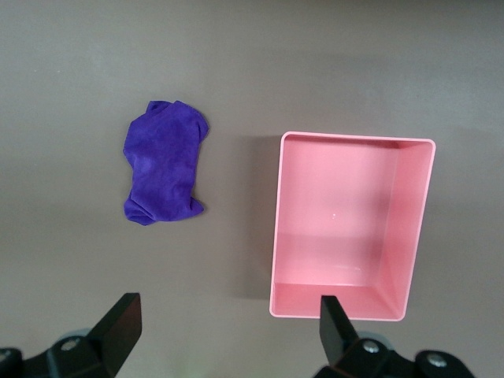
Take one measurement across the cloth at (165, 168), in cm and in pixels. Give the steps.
Actual size ≈ 21.7 cm
Edges: (165, 101), (165, 220)
Apparent size = 220 − 101 = 119 px
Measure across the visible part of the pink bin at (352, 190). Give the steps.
Actual size ≈ 25.0 cm
Edges: (276, 222), (419, 232)
Apparent size = √((419 − 276)² + (232 − 222)²) = 143 px
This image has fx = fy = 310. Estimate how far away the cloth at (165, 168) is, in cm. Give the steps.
Depth = focal length × actual size / apparent size = 310 × 21.7 / 119 = 56.5 cm
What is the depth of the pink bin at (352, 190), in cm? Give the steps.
Depth = focal length × actual size / apparent size = 310 × 25.0 / 143 = 54.2 cm
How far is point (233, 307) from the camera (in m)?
0.64
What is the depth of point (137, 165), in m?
0.55
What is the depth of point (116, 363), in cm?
12.2
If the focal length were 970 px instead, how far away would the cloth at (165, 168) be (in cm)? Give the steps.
Depth = focal length × actual size / apparent size = 970 × 21.7 / 119 = 176.9 cm
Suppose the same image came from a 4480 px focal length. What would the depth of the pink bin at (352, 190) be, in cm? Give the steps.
Depth = focal length × actual size / apparent size = 4480 × 25.0 / 143 = 783.2 cm
